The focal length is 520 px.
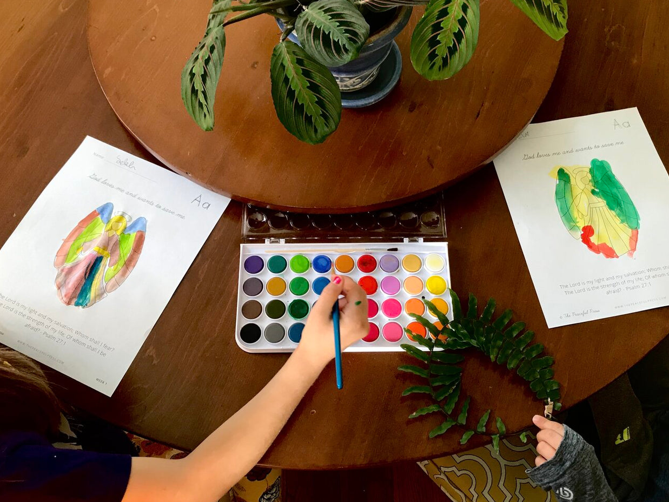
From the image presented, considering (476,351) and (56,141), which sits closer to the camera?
(476,351)

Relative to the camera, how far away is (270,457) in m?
0.70

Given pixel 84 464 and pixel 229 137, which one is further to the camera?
pixel 229 137

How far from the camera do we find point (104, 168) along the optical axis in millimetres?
861

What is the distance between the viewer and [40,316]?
781 millimetres

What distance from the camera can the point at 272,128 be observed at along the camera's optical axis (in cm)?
82

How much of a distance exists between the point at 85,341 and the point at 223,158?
1.10ft

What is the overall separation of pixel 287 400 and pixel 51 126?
0.61 metres

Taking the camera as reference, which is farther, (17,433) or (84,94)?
(84,94)

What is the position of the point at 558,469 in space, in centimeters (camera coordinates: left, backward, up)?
(-32, -73, -31)

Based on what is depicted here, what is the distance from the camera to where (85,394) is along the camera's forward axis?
2.42 ft

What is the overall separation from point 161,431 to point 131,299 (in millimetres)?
198

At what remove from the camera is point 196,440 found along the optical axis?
2.33 feet

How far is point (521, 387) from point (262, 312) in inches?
15.0

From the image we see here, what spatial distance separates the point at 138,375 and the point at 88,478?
0.14m

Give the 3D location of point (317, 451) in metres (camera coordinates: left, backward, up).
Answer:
(0.02, -0.70, -0.27)

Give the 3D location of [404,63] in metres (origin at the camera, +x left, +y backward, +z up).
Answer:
(-0.11, -0.85, 0.31)

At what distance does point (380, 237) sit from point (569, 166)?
1.07 ft

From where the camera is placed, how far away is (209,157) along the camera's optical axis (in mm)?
809

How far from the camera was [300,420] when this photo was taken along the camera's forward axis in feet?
2.35

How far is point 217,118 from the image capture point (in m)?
0.83
